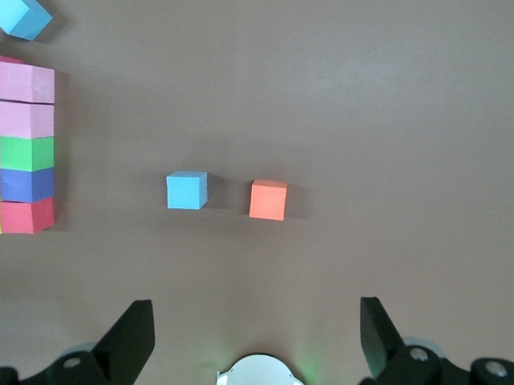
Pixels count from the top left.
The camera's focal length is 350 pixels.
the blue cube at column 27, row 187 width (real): 5.7 cm
